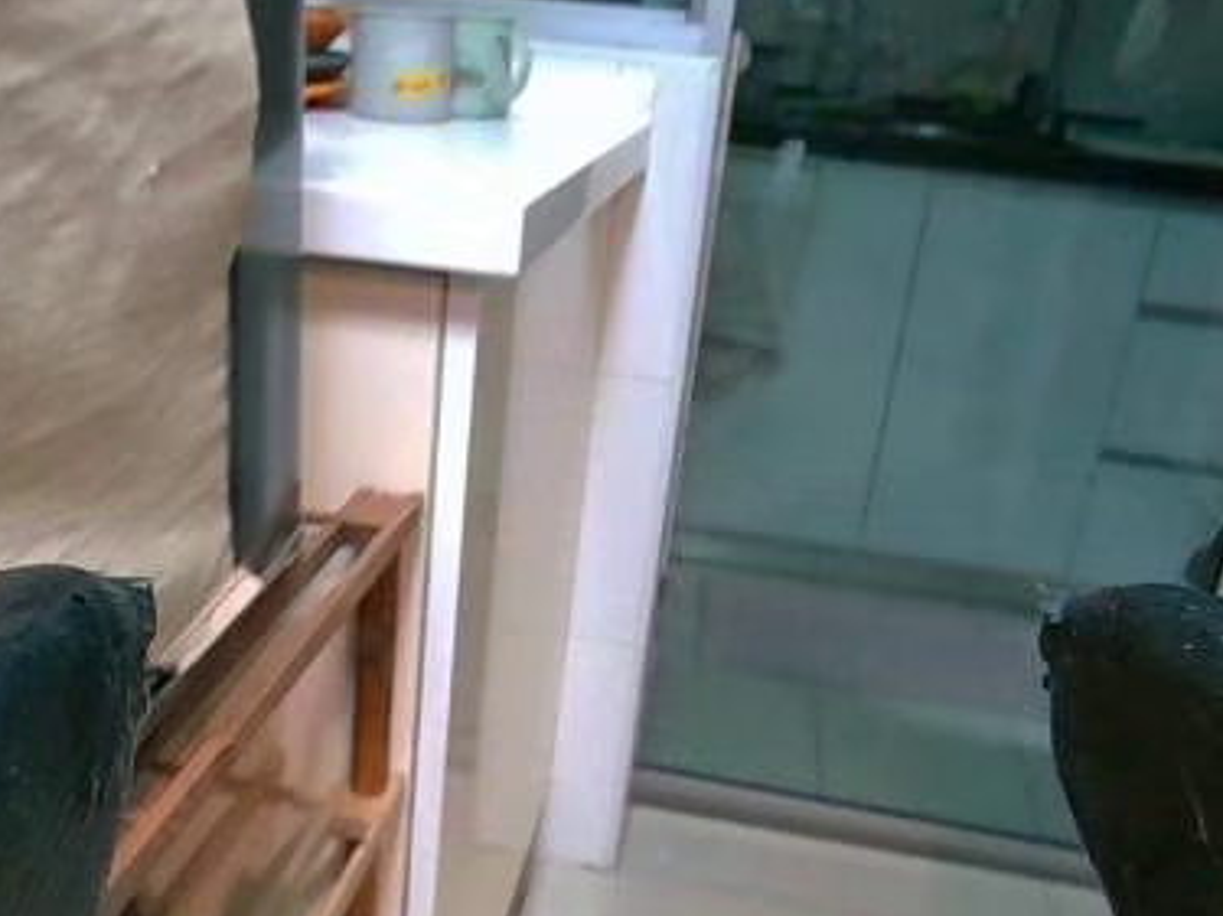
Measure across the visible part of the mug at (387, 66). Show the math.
True size: about 7.3 cm
Opposite edges: (350, 66), (451, 66)
Size in pixels = 451 - 350 = 101 px
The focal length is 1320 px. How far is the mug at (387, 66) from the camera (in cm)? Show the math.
Distance from the camera = focal length * true size / size in pixels = 1320 * 7.3 / 101 = 95.4 cm
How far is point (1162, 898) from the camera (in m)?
0.085
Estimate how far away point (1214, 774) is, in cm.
7.9
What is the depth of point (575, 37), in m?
1.058
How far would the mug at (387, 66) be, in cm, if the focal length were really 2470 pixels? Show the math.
Distance from the camera = focal length * true size / size in pixels = 2470 * 7.3 / 101 = 178.5 cm
